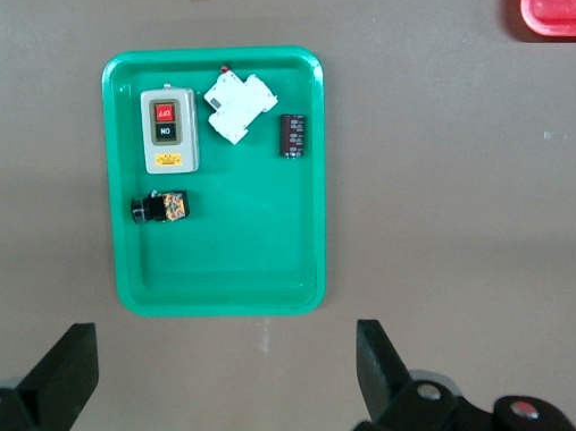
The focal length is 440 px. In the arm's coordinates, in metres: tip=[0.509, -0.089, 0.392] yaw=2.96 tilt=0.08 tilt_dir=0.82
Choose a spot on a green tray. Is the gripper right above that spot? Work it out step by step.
Green tray: pixel (247, 255)
Where the gripper would land: (262, 164)
Error right in the picture ≈ -0.023 m
Error up in the picture ≈ -0.121 m
Picture right, in the arm's axes = (cos(yaw), sin(yaw)) = (cos(2.96), sin(2.96)) = (-0.984, 0.181)
Picture up, in the arm's axes = (-sin(yaw), cos(yaw)) = (-0.181, -0.984)
Move = error right × picture right + error up × picture up = -0.023 × (-0.984, 0.181) + (-0.121) × (-0.181, -0.984) = (0.045, 0.115) m
New position = tip + move = (0.509, -0.089) + (0.045, 0.115) = (0.554, 0.026) m
Length of the move = √(0.045² + 0.115²) = 0.123 m
Lined up (within 0.02 m)? 0.123 ≥ 0.02, so no
